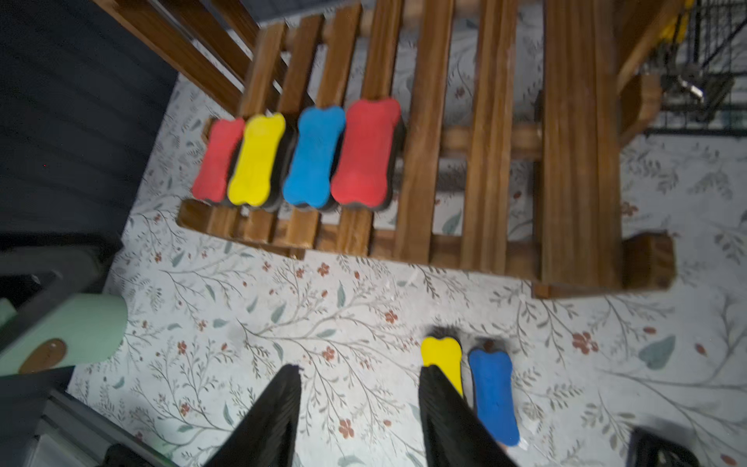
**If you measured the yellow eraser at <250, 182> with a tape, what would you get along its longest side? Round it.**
around 3 inches

